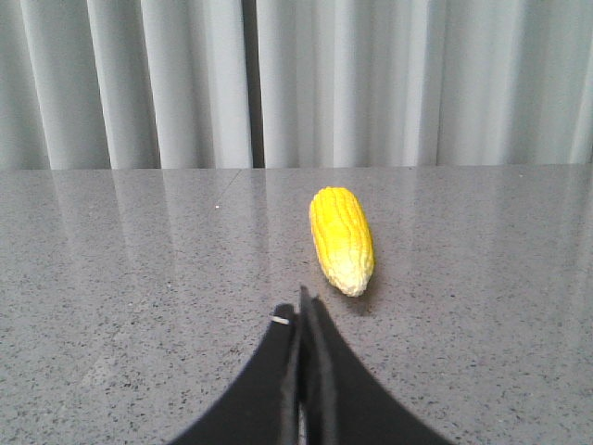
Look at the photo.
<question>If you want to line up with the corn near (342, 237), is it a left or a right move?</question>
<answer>Right</answer>
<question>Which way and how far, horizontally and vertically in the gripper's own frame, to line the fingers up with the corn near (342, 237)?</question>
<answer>Right 33 millimeters / down 72 millimeters</answer>
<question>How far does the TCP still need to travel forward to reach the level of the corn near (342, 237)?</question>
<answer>227 millimeters</answer>
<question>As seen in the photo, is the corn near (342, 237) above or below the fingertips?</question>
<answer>Above</answer>
